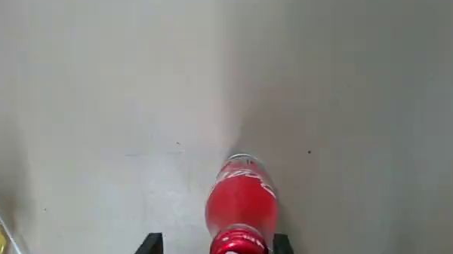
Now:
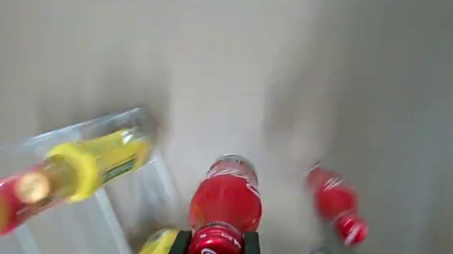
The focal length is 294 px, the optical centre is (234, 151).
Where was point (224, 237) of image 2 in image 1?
moved
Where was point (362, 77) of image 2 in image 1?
[273, 135]
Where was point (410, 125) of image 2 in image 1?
[349, 197]
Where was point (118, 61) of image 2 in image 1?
out of view
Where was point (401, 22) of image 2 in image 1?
[315, 55]
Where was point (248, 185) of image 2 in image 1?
moved
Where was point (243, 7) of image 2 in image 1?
[91, 48]
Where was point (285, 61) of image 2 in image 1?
[160, 121]
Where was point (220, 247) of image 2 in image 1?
moved
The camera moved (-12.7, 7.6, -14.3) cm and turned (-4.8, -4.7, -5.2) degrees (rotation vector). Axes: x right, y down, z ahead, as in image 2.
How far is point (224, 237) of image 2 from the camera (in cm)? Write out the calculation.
Match in image 1: it moved, so can't triangulate
Depth ≈ 13.0 cm
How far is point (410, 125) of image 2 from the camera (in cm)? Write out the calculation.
Match in image 1: (349, 197)
Lens distortion: small
With the camera's turn undone = (349, 197) rotated by (4.8, 4.7, 5.2) degrees = (373, 185)
Shift in y = 185 − 125 = 60 px
Pixels from centre = 185 − 151 = 34 px
Depth = (focal length × move down − pixels from centre × move ahead) ÷ shift = (294 × 7.6 − 34 × (-14.3)) ÷ 60 = (2234.4 − (-486.2)) ÷ 60 = 2720.6 ÷ 60 = 45.3 cm
